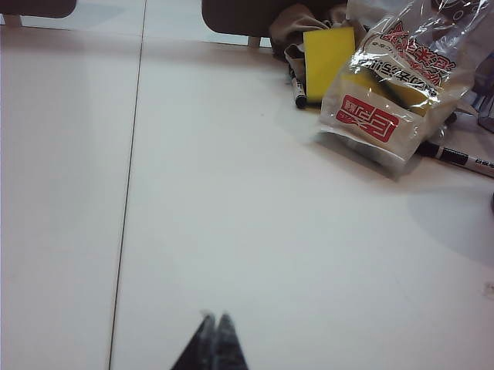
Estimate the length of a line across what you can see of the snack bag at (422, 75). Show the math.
Real span: about 12.6 cm
Edges: (367, 34), (457, 101)
Span in pixels = sqrt((457 - 367)^2 + (101 - 34)^2) = 112 px
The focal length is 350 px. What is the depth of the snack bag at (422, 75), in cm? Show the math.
Depth = focal length * real span / span in pixels = 350 * 12.6 / 112 = 39.4 cm
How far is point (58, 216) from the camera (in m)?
0.267
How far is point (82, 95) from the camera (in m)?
0.423
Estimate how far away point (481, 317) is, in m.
0.250
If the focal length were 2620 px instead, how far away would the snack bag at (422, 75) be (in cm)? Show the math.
Depth = focal length * real span / span in pixels = 2620 * 12.6 / 112 = 294.8 cm
